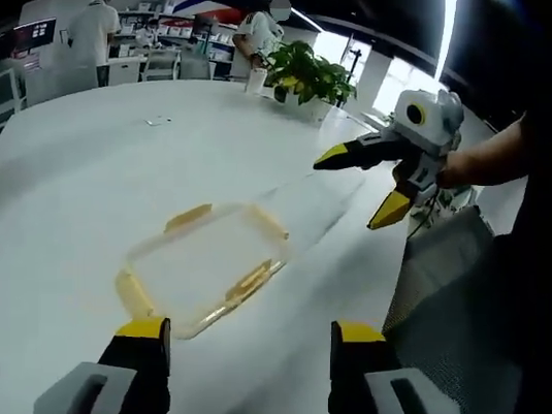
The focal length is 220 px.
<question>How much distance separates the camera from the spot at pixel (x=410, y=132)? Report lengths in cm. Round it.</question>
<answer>It's 22 cm away.</answer>
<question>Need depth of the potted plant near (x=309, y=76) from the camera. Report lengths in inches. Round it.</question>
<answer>I'd estimate 29 in.</answer>
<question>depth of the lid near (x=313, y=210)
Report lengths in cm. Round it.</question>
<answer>36 cm or so.</answer>
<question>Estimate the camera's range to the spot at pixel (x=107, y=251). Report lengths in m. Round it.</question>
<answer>The depth is 0.18 m.</answer>
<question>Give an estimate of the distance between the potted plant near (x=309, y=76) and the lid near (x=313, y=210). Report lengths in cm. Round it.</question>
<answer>63 cm</answer>
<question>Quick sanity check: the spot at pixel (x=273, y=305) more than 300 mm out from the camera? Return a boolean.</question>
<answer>false</answer>
